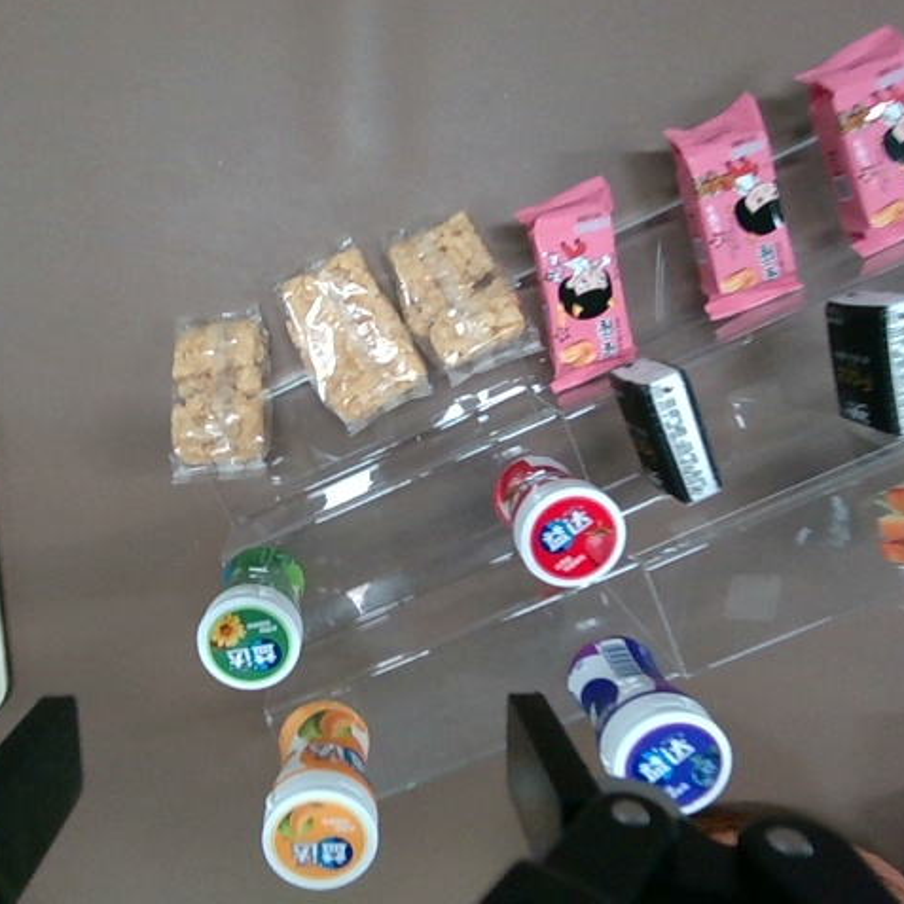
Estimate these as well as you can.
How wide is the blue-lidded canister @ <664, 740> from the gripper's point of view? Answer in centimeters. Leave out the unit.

5.2

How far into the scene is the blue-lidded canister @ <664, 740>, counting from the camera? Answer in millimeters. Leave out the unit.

332

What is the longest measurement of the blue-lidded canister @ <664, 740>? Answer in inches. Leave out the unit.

3.8

